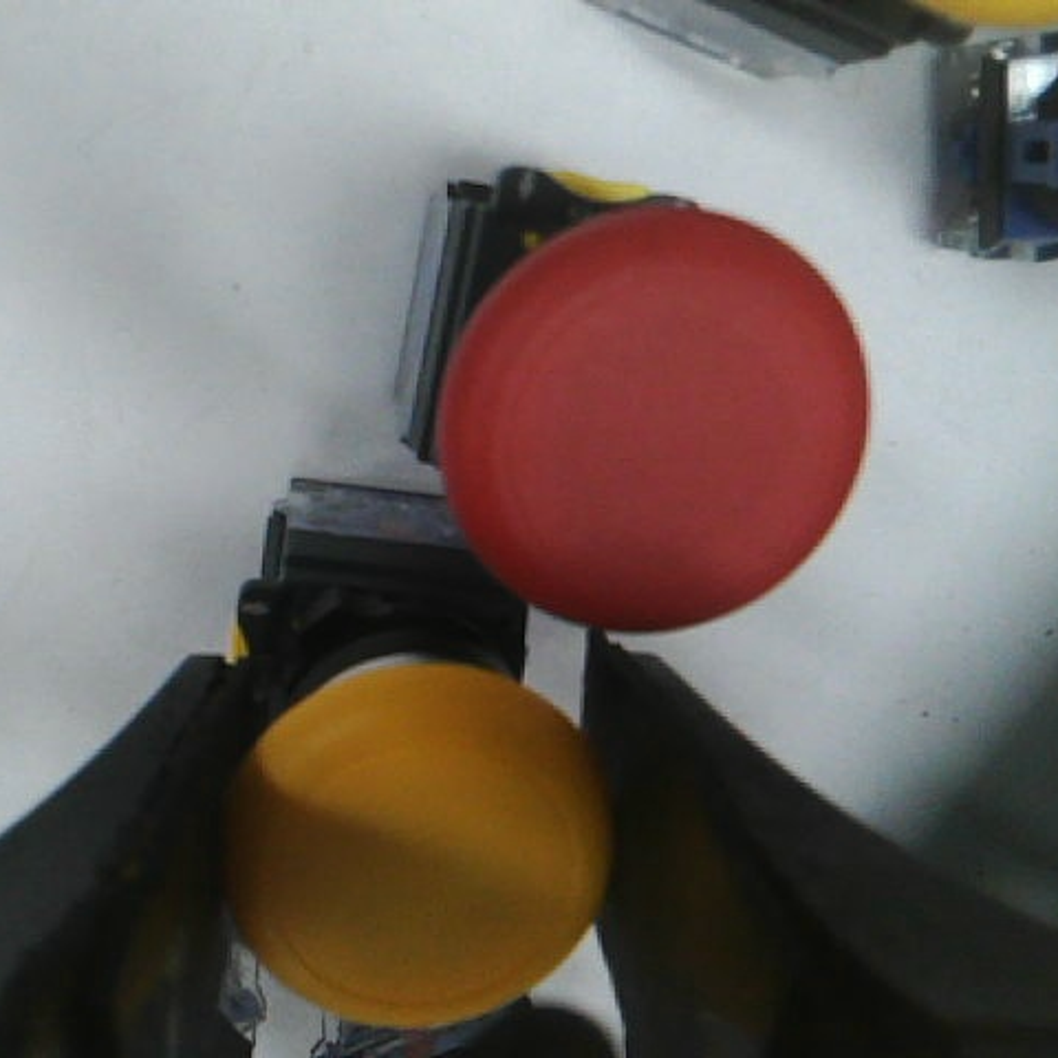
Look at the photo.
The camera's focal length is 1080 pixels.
If the photo were a map with north at the top, would the large matte red button at (655, 408) be south of the yellow button at (419, 836)?
no
For an observer opposite the camera and looking at it, does the yellow button at (419, 836) appear to the left of the large matte red button at (655, 408)?
no
If the box drawn around the yellow button at (419, 836) is expanded until it covers the large matte red button at (655, 408) too, which vertical edge of the box stays where it was, the right or left one?
left
